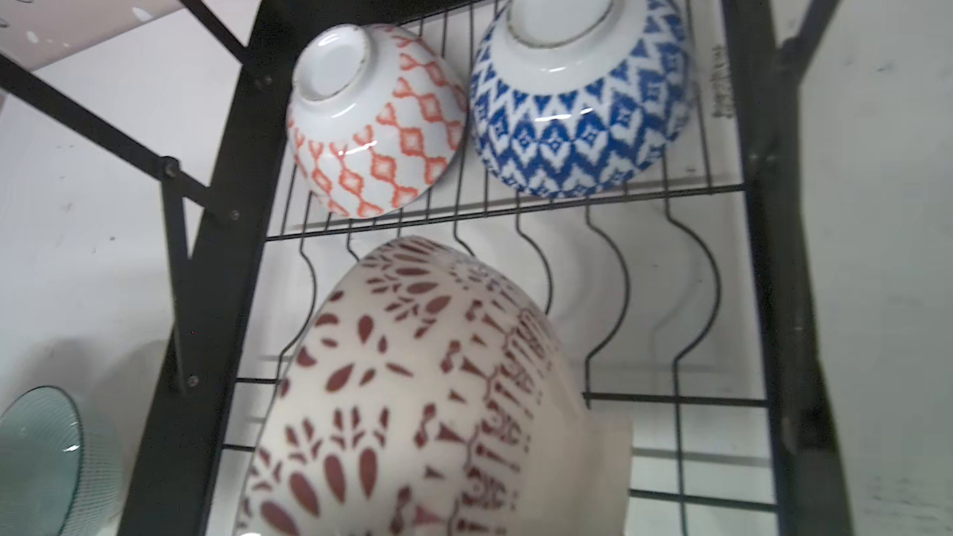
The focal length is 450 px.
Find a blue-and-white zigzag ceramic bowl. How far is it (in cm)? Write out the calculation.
Pixel: (584, 56)
Edges: (471, 76), (690, 76)
Size in pixels = 690 − 471 = 219 px
True size ≈ 10.1 cm
Depth = focal length × true size ÷ size in pixels = 450 × 10.1 ÷ 219 = 20.8 cm
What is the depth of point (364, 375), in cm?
7.6
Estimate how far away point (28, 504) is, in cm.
30.0
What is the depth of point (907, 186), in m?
0.20
